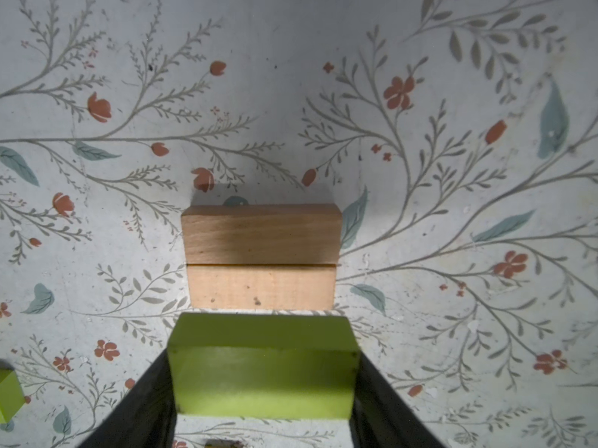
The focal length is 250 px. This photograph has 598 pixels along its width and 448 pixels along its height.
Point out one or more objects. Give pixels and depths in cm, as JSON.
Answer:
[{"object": "lime-green bar", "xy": [262, 368], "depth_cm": 8.0}]

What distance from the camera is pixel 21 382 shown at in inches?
6.09

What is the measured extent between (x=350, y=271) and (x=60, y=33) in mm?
172

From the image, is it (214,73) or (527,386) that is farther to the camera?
(527,386)

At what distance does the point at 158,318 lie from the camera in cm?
14.6

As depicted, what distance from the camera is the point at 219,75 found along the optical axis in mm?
106

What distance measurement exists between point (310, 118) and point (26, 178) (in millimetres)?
147

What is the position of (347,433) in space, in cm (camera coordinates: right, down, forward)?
(3.3, 14.2, 19.1)

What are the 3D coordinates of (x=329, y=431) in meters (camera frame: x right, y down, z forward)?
(0.021, 0.140, 0.190)

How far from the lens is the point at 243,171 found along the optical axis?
12.1cm

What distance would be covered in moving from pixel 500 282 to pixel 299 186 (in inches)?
4.82

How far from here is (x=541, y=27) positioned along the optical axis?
0.374 feet

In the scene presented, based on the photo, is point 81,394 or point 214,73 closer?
point 214,73

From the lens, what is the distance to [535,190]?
0.138 m

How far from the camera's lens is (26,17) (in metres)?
0.090

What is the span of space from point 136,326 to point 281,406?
0.113 meters

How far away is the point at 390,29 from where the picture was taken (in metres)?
0.108
